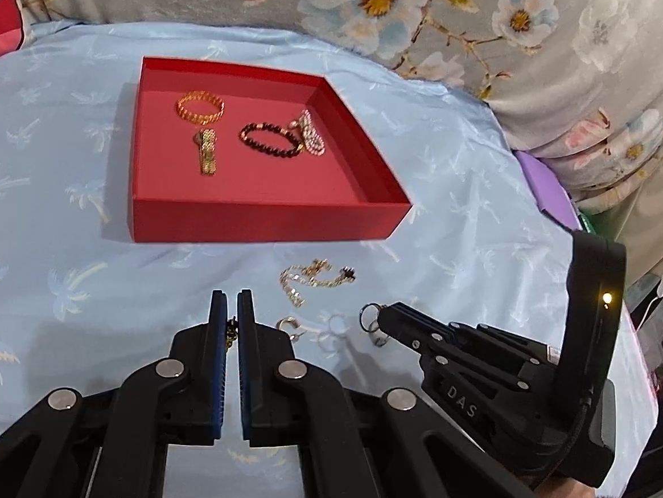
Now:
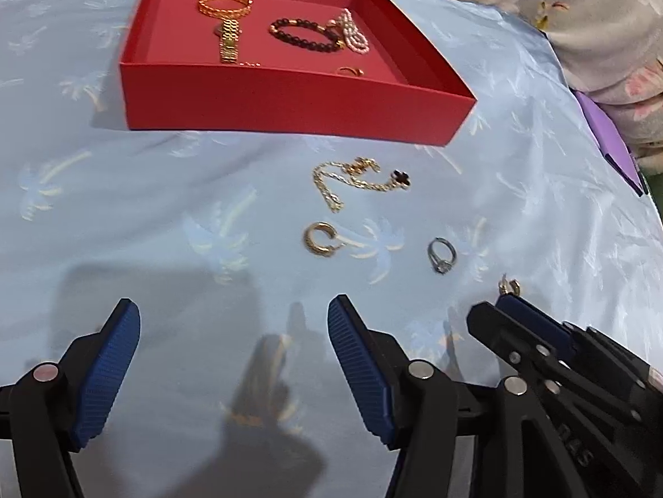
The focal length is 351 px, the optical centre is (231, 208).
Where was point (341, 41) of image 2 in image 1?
[301, 145]
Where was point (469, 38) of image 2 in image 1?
[414, 123]
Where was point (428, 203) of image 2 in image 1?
[370, 292]
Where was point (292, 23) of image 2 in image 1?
[259, 127]
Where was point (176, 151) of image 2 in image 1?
[174, 262]
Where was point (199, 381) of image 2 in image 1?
hidden
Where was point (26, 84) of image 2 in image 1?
[33, 185]
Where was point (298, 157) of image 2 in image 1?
[268, 264]
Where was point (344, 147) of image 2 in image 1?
[304, 252]
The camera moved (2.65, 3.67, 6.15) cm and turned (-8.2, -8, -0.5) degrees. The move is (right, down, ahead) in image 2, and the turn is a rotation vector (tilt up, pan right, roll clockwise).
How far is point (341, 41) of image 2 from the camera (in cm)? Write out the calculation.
Match in image 1: (301, 145)
Lens distortion: too large to triangulate
Estimated depth ≈ 30.0 cm
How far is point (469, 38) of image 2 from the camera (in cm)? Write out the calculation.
Match in image 1: (414, 123)
Lens distortion: too large to triangulate
Estimated depth ≈ 36.0 cm
